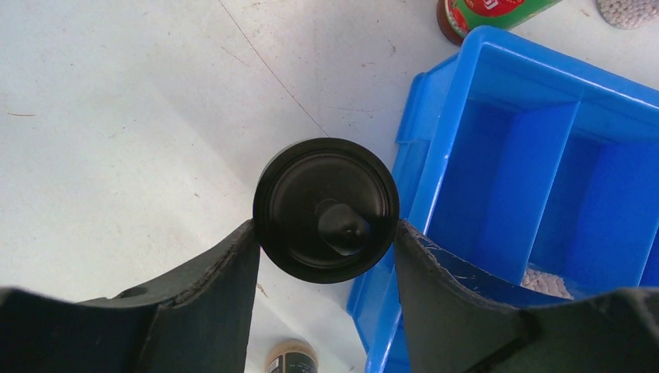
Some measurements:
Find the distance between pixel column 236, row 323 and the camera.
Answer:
The depth is 10.1 cm.
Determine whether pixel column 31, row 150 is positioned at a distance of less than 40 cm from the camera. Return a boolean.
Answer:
true
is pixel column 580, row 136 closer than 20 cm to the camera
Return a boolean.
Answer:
false
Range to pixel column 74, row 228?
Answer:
The depth is 22.5 cm.
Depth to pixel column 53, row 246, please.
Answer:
Roughly 22.4 cm.
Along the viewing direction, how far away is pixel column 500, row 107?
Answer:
24.9 cm, roughly.
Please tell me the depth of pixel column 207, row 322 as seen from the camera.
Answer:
Maybe 7.8 cm.
